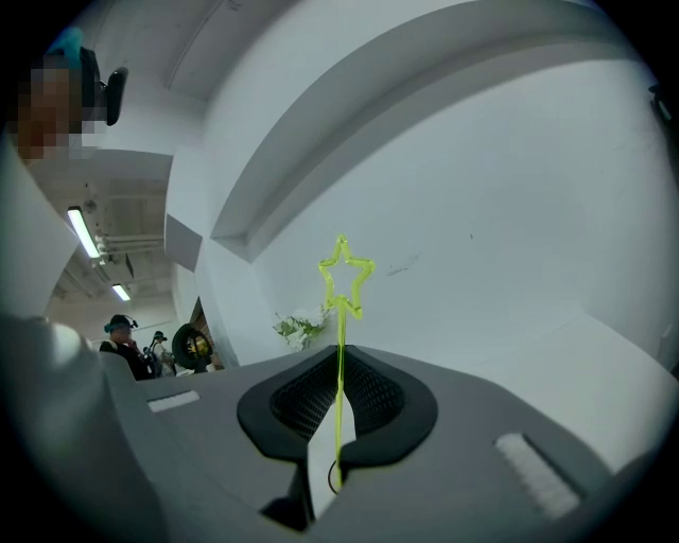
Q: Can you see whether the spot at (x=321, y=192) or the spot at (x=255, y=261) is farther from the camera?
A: spot at (x=255, y=261)
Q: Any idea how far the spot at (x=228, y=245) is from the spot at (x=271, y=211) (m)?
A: 0.279
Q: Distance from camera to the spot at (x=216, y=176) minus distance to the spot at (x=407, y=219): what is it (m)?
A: 0.172
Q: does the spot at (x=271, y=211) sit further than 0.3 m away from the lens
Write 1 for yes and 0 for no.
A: 1
